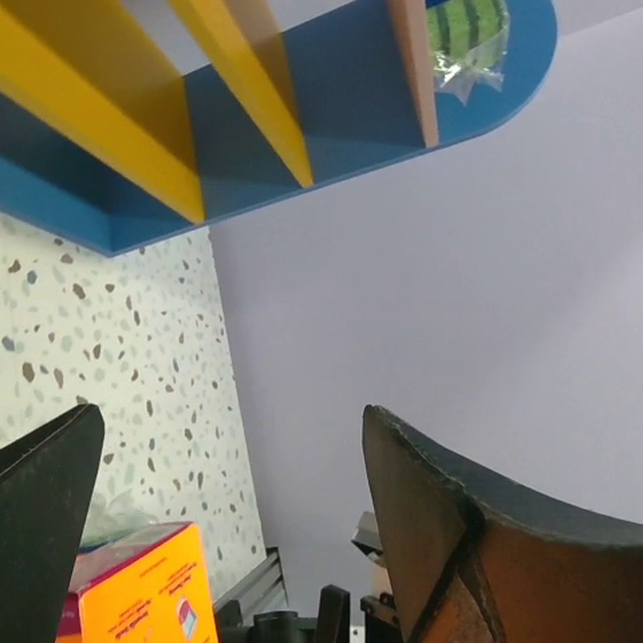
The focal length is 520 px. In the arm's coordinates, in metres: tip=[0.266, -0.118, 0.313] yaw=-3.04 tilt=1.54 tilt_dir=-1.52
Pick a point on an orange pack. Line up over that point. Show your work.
Orange pack: at (138, 590)
Where the gripper would land: left of the picture
Error right in the picture ≈ 0.096 m
Error up in the picture ≈ -0.020 m
Picture right, in the arm's axes = (cos(yaw), sin(yaw)) = (cos(-3.04), sin(-3.04)) = (-0.995, -0.101)
Picture up, in the arm's axes = (-sin(yaw), cos(yaw)) = (0.101, -0.995)
Move = error right × picture right + error up × picture up = 0.096 × (-0.995, -0.101) + (-0.020) × (0.101, -0.995) = (-0.098, 0.010) m
Goal = tip + move = (0.266, -0.118) + (-0.098, 0.010) = (0.168, -0.108) m
Length of the move = √((-0.098)² + 0.010²) = 0.099 m
Already lined up (within 0.02 m)? 0.099 ≥ 0.02, so no
